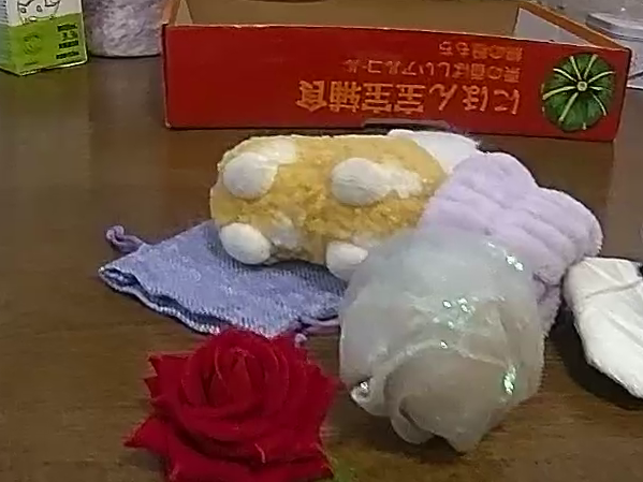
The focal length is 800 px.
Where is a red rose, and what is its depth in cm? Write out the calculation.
Position in the image: (233, 417)
Opposite edges: (145, 417), (328, 419)
Size in the image = sqrt((328 - 145)^2 + (419 - 417)^2) = 183 px
True size ≈ 5.4 cm
Distance = focal length * true size / size in the image = 800 * 5.4 / 183 = 23.6 cm
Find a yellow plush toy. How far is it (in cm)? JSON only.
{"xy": [324, 196], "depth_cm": 30.4}
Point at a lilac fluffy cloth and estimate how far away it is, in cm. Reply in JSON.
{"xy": [517, 218], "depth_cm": 26.4}
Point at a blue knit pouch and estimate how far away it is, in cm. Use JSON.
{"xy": [217, 277], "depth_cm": 32.6}
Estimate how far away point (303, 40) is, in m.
0.488
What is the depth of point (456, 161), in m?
0.319
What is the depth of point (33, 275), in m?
0.348
